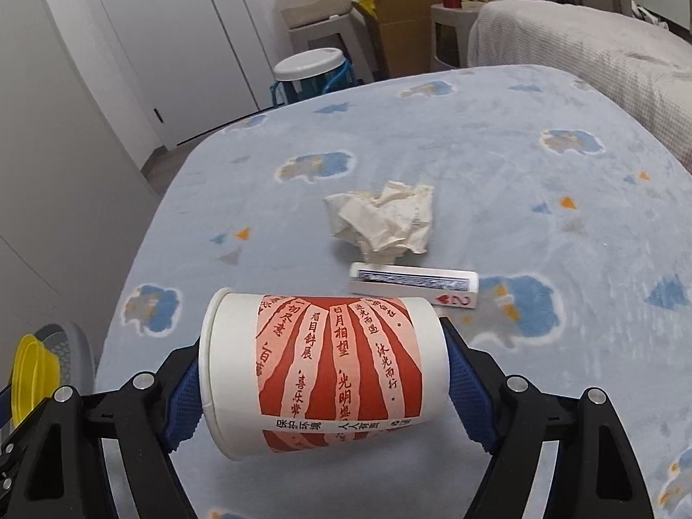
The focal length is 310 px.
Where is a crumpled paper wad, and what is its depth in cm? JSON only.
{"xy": [383, 216], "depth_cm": 18.9}
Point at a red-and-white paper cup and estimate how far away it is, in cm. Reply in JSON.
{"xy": [325, 372], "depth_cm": 8.1}
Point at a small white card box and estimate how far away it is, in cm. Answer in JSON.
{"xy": [413, 287], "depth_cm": 18.8}
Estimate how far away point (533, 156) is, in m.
0.252
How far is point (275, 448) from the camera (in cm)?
7.9
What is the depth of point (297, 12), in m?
1.073
